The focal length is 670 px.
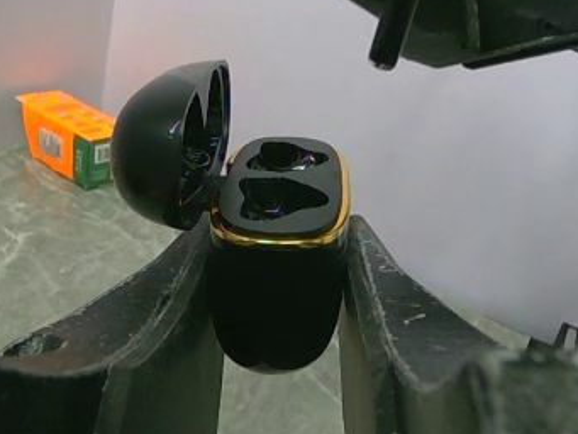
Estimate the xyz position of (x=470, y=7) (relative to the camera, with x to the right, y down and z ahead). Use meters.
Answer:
(0.051, -0.059, 0.181)

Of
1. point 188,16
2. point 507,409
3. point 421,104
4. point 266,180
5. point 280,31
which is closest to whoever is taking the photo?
point 507,409

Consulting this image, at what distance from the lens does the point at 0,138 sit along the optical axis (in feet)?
2.918

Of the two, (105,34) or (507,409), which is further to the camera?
(105,34)

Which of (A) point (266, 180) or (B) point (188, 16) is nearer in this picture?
(A) point (266, 180)

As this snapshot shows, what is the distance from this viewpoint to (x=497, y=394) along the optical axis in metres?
0.033

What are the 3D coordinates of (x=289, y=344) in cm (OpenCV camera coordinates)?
(0.0, 1.5, 8.0)

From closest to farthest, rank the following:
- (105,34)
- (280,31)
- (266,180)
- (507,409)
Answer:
(507,409) → (266,180) → (280,31) → (105,34)

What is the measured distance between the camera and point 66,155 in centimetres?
83.5

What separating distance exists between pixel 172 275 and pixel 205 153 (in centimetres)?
2.4

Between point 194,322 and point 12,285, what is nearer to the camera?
point 194,322

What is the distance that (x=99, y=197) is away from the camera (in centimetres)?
82.5

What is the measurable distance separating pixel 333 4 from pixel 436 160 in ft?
0.736

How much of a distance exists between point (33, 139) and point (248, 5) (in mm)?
332

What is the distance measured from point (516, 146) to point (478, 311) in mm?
214

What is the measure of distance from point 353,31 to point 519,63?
0.199 metres

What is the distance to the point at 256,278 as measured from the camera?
0.345 ft

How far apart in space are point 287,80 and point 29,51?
1.118 ft

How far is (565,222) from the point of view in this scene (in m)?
0.732

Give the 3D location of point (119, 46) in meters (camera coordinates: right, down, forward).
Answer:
(-0.247, -0.249, 0.957)

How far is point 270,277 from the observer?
107mm

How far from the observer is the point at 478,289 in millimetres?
810

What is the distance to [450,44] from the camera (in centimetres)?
18.0
